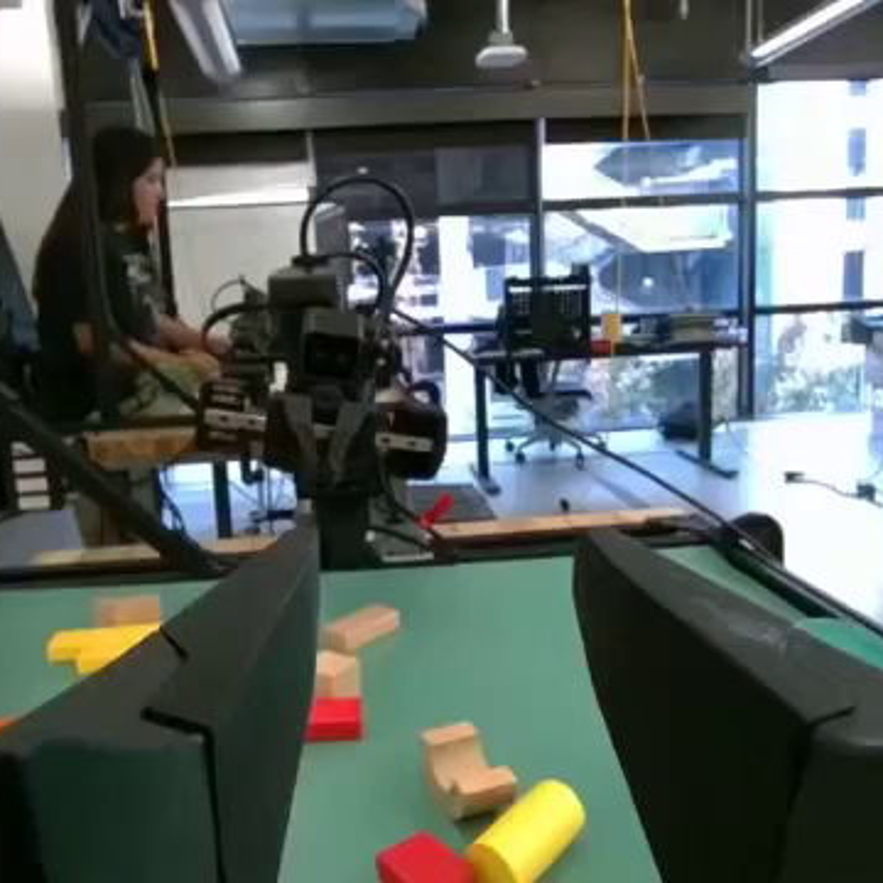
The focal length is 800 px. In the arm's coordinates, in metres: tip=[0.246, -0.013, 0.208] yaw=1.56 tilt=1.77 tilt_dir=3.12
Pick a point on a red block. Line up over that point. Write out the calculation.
Red block: pixel (337, 712)
Going straight down, the gripper lands: below the image
Offset right in the image ~ -0.050 m
Offset up in the image ~ 0.364 m
Image right, in the arm's axes = (cos(yaw), sin(yaw)) = (cos(1.56), sin(1.56)) = (0.011, 1.000)
Image up, in the arm's axes = (-sin(yaw), cos(yaw)) = (-1.000, 0.011)
Move = offset right * image right + offset up * image up = -0.050 * (0.011, 1.000) + 0.364 * (-1.000, 0.011) = (-0.365, -0.046) m
New position = tip + move = (0.246, -0.013) + (-0.365, -0.046) = (-0.119, -0.059) m
Length of the move = sqrt((-0.365)**2 + (-0.046)**2) = 0.368 m
Lined up before the move (within 0.02 m)? 0.368 >= 0.02, so no
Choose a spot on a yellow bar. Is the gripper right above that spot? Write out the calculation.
Yellow bar: pixel (533, 832)
Going straight down, the gripper lands: below the image
Offset right in the image ~ 0.049 m
Offset up in the image ~ 0.226 m
Image right, in the arm's axes = (cos(yaw), sin(yaw)) = (cos(1.56), sin(1.56)) = (0.011, 1.000)
Image up, in the arm's axes = (-sin(yaw), cos(yaw)) = (-1.000, 0.011)
Move = offset right * image right + offset up * image up = 0.049 * (0.011, 1.000) + 0.226 * (-1.000, 0.011) = (-0.225, 0.051) m
New position = tip + move = (0.246, -0.013) + (-0.225, 0.051) = (0.021, 0.038) m
Length of the move = sqrt((-0.225)**2 + 0.051**2) = 0.231 m
Lined up (within 0.02 m)? 0.231 >= 0.02, so no
